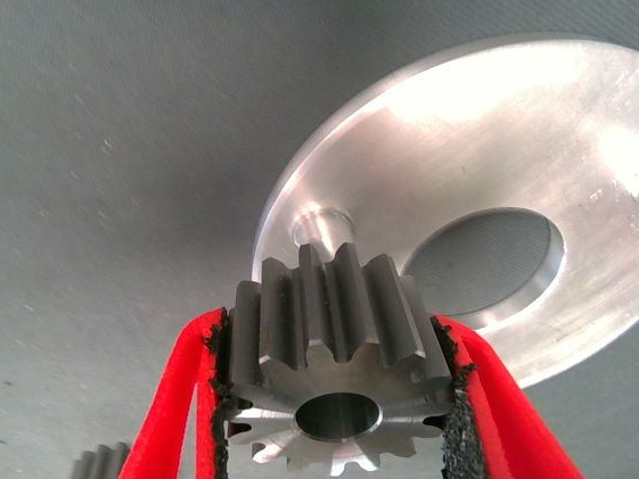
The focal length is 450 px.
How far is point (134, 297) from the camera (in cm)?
13.3
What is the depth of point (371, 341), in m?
0.070
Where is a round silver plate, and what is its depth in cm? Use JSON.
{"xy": [488, 125], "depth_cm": 10.4}
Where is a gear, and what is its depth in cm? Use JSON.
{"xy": [338, 370], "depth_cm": 7.4}
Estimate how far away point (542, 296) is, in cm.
13.7
